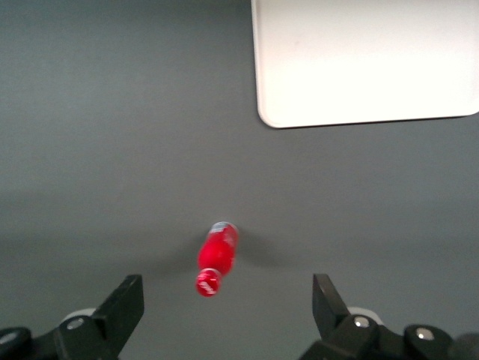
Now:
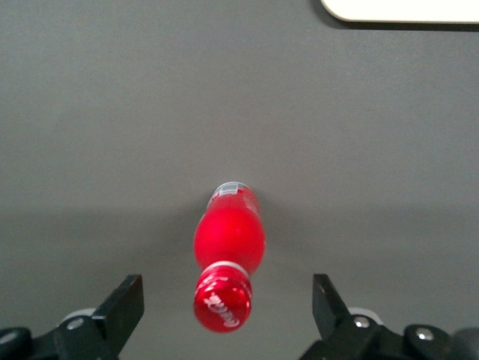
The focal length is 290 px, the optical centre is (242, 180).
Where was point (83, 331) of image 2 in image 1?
on the gripper
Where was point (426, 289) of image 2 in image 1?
[353, 282]
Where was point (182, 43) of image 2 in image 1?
[186, 146]
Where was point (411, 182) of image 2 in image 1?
[333, 214]
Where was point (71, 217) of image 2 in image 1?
[128, 249]
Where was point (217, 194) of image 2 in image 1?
[212, 232]
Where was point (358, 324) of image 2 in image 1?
on the gripper
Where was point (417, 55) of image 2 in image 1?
[326, 139]
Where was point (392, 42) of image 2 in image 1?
[309, 133]
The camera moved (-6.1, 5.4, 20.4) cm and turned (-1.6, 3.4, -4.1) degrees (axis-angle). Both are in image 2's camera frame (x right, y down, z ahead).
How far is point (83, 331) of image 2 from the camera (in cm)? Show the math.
Same point in image 1: it moves with the camera, so can't triangulate
Estimated depth ~ 9.5 cm
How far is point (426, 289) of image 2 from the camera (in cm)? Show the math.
Same point in image 1: (353, 282)
Lens distortion: small
Corrected for the turn = (353, 282) rotated by (1.6, -3.4, 4.1) degrees = (326, 278)
Parallax in x = 326 - 426 = -100 px
Pixels from centre = 326 - 242 = 84 px
Depth = (focal length * move right - pixels from centre * move ahead) / parallax = (290 * (-6.1) - 84 * 20.4) / (-100) = (-1769 - 1713.6) / (-100) = -3482.6 / (-100) = 34.8 cm
